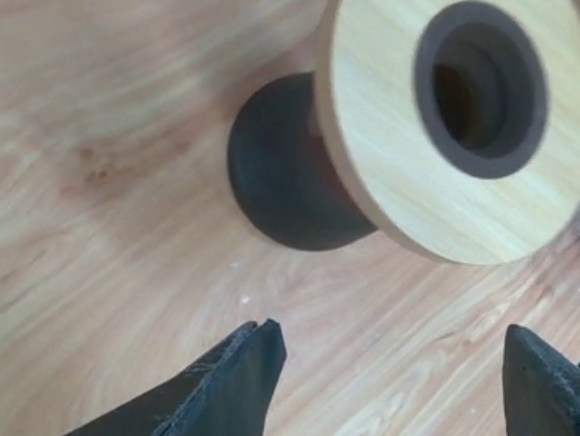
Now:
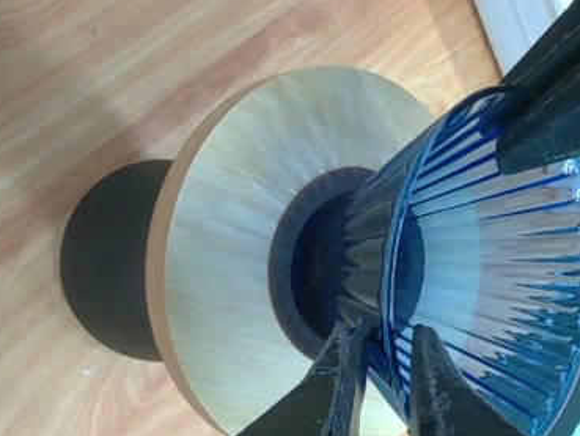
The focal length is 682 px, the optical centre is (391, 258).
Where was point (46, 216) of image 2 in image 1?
[217, 118]
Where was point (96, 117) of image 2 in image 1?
[259, 40]
